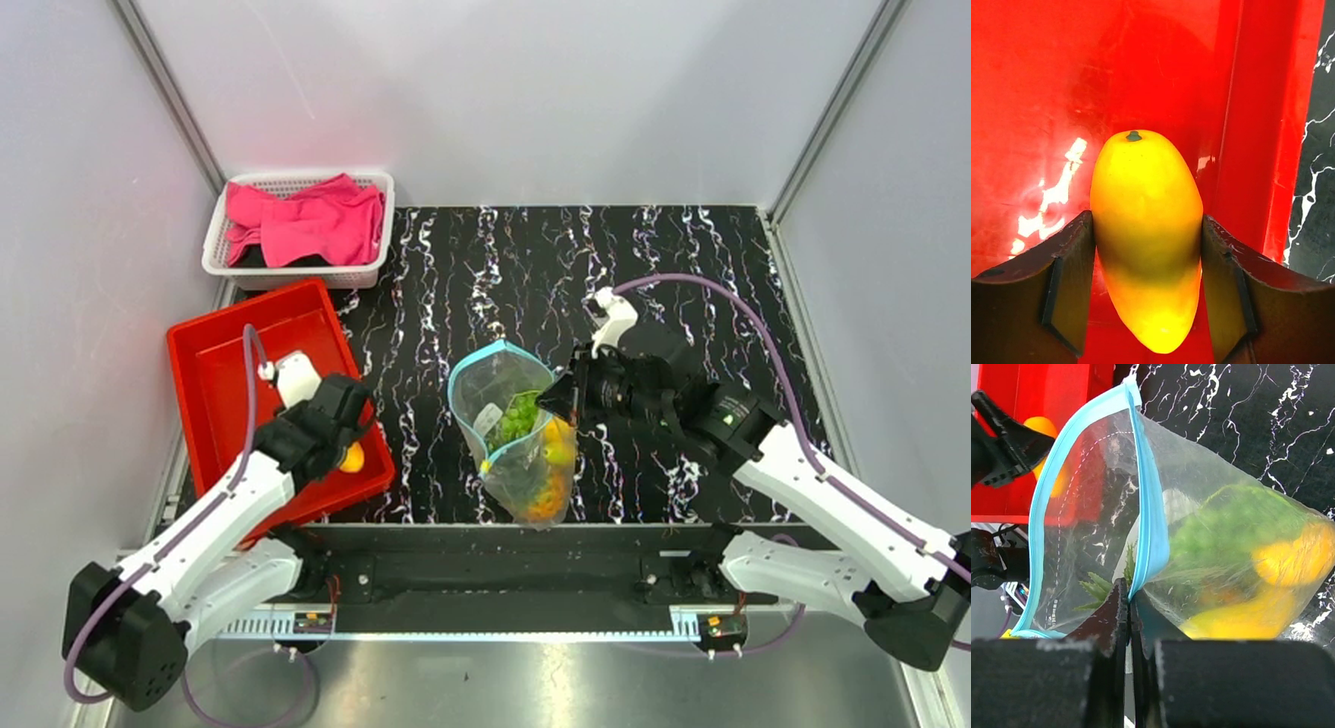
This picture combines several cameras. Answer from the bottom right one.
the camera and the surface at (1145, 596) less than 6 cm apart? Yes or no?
No
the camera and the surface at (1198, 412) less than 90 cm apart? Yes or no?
Yes
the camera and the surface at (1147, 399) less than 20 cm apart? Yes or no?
No
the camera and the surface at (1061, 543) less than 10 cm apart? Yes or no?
No
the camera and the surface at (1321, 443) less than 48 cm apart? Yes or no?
Yes
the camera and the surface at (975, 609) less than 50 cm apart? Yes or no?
No
